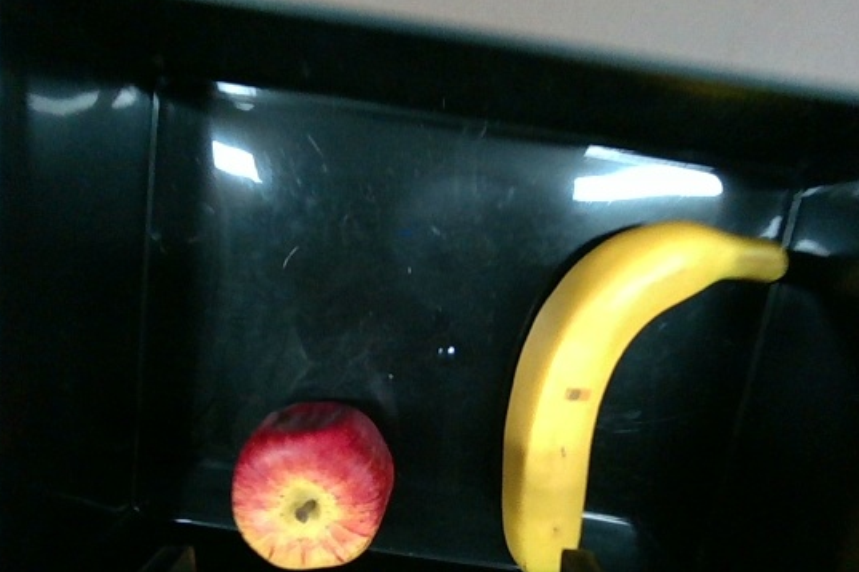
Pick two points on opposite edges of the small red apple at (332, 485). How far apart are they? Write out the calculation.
Physical size ≈ 6.5 cm
Endpoints: (232, 485), (392, 485)
Apparent size = 392 - 232 = 160 px
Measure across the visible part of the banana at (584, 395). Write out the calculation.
Physical size ≈ 15.4 cm
Endpoints: (502, 508), (708, 227)
Apparent size = √((708 - 502)² + (508 - 227)²) = 348 px
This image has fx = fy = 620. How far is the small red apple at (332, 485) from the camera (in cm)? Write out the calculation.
Distance = focal length · physical size / apparent size = 620 · 6.5 / 160 = 25.2 cm
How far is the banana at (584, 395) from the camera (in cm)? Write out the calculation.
Distance = focal length · physical size / apparent size = 620 · 15.4 / 348 = 27.4 cm
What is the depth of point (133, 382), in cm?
30.1
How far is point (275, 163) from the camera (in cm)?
28.3
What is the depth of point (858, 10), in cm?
26.7
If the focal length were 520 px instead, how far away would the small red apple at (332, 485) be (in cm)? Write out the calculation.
Distance = focal length · physical size / apparent size = 520 · 6.5 / 160 = 21.1 cm
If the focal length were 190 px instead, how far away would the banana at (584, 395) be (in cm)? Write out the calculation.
Distance = focal length · physical size / apparent size = 190 · 15.4 / 348 = 8.4 cm
